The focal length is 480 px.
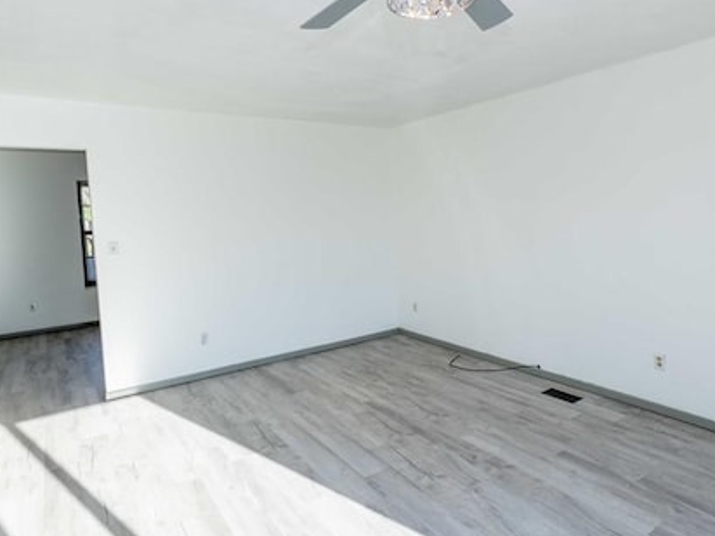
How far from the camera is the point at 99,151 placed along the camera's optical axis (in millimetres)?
4099

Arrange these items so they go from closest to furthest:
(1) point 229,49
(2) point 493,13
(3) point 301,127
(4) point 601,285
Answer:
(2) point 493,13 → (1) point 229,49 → (4) point 601,285 → (3) point 301,127

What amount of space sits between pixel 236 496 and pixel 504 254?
2.86 metres

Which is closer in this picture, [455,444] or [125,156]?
[455,444]

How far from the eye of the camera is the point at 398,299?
5.78m

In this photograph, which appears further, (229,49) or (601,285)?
(601,285)

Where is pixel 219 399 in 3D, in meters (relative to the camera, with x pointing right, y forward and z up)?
(-1.09, 4.07, -1.05)

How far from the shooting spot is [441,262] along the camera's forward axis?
5.04m

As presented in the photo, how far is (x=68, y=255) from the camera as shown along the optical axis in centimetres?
686

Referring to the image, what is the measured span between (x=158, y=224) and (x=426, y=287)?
8.91 ft

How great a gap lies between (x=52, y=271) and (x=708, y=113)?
7.38m

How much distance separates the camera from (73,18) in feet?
7.71

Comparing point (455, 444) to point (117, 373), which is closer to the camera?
point (455, 444)

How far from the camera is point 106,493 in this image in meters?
2.79

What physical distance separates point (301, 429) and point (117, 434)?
1.26m

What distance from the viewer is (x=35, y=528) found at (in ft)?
8.32

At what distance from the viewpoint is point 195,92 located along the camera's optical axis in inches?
148

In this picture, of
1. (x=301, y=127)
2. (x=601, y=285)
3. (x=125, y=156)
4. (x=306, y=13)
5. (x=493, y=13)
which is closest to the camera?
(x=493, y=13)

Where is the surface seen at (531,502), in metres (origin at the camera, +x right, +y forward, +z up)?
(0.89, 2.40, -1.17)

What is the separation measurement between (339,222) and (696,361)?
11.5 ft

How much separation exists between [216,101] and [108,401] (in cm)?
261

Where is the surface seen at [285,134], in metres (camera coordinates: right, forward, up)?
(-0.70, 4.89, 1.35)

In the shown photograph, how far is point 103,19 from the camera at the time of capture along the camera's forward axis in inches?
93.3
